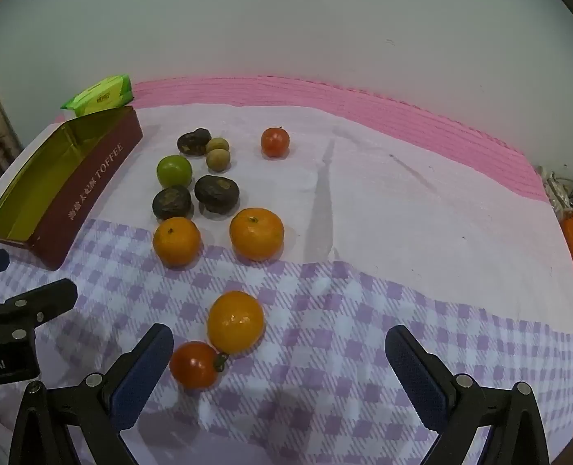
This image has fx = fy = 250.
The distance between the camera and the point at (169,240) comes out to 173 mm.
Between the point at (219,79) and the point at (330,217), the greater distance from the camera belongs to the point at (219,79).
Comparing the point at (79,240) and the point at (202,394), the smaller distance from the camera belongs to the point at (202,394).
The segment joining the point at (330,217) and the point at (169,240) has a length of 131 mm.
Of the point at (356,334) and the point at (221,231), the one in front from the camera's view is the point at (356,334).
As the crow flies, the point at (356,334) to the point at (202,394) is 113 mm.
